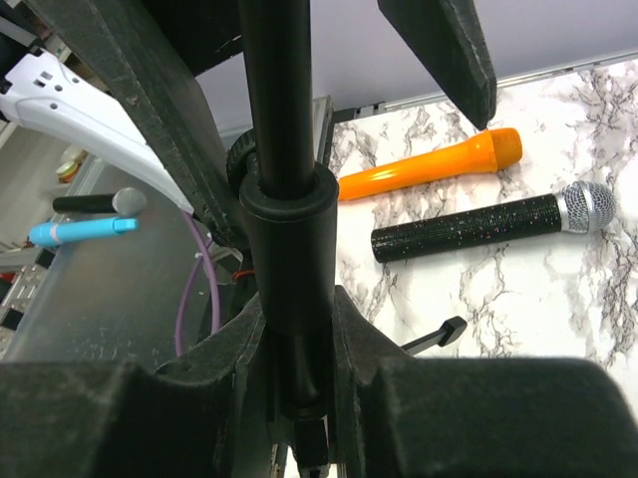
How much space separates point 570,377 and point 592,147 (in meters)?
0.499

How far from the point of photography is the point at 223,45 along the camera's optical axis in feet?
0.453

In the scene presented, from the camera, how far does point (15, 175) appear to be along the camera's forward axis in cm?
196.2

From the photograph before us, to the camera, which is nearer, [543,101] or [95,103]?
[95,103]

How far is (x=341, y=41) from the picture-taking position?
570 mm

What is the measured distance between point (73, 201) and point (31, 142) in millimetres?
1783

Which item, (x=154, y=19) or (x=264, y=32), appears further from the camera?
(x=154, y=19)

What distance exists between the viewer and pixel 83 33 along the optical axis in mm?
83

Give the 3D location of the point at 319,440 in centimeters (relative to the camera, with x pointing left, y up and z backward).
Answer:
(0.1, -5.7, -11.0)

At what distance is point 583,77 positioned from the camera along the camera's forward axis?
484 mm

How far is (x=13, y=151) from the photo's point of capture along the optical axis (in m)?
1.968

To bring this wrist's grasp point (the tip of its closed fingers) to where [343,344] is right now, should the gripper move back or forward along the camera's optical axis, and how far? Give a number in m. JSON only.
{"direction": "back", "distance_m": 0.059}

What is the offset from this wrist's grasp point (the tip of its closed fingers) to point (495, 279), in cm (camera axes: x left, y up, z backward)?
(-18.2, -1.9, -24.4)

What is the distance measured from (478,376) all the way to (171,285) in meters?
0.576

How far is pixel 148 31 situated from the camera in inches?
3.81

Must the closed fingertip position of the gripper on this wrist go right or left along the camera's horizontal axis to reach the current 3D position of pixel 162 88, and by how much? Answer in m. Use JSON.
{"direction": "left", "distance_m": 0.030}

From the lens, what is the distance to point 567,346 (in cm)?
33.9

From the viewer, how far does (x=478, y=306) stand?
1.266 feet

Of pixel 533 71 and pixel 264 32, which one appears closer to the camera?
pixel 264 32

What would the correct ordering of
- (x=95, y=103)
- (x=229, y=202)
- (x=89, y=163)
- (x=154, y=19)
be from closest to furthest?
(x=229, y=202)
(x=154, y=19)
(x=95, y=103)
(x=89, y=163)

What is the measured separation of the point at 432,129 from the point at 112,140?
1.281ft

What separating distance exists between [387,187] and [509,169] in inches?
5.64

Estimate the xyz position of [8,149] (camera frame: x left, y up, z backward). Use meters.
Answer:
(1.578, 0.460, -1.948)

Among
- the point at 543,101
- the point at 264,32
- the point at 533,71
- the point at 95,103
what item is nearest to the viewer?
the point at 264,32

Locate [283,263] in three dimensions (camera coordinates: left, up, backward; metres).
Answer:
(0.007, -0.004, -0.077)

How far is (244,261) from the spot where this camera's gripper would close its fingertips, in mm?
385

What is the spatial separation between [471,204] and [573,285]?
13.6 centimetres
